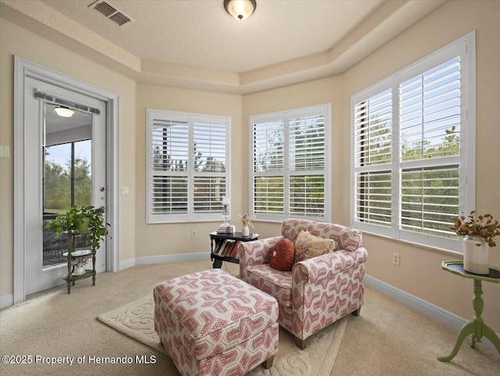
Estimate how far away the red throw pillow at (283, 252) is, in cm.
232.8
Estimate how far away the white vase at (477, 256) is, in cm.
165.4
